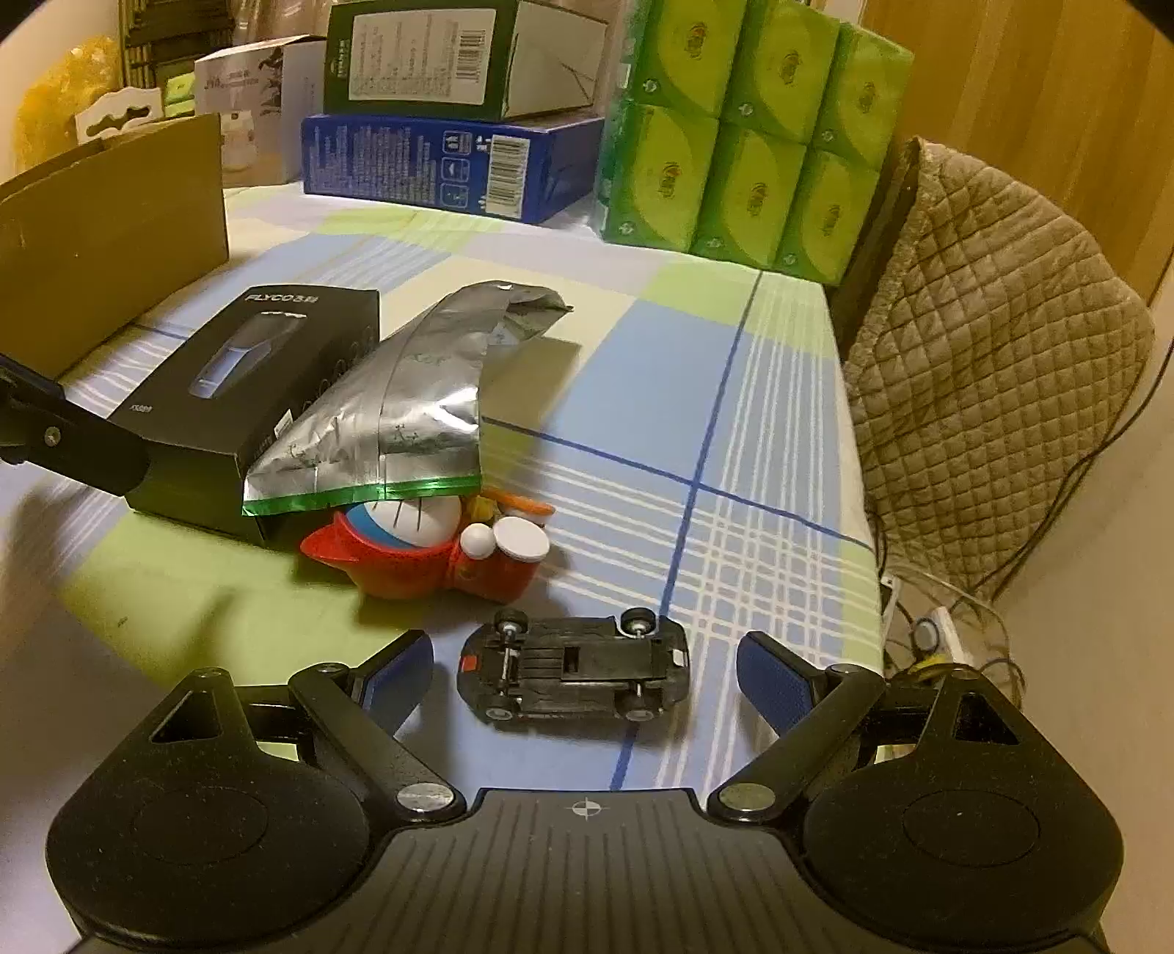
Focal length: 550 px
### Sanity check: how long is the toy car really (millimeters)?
Somewhere around 67 mm.

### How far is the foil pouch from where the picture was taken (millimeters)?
I'd say 154 mm.

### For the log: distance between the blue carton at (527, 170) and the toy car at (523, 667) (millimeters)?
Roughly 419 mm.

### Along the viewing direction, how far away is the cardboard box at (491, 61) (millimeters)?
338 mm from the camera.

